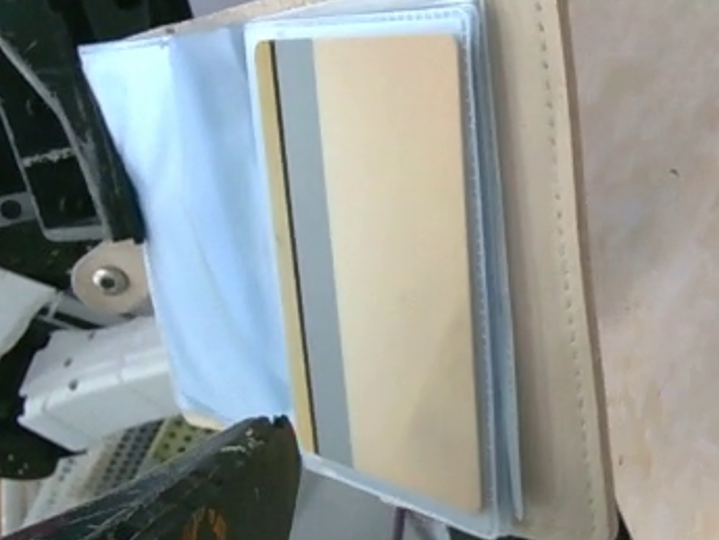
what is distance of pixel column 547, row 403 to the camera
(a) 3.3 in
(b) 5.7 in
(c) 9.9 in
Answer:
(b) 5.7 in
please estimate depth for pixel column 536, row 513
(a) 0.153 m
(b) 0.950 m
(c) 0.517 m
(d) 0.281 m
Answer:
(a) 0.153 m
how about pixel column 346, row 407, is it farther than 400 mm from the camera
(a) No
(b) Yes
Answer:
(a) No
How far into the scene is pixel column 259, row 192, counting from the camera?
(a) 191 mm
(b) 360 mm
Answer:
(a) 191 mm
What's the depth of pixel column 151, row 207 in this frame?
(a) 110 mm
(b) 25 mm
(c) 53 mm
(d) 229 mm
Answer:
(d) 229 mm
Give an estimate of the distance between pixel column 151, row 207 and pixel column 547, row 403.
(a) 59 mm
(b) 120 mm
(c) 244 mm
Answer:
(b) 120 mm
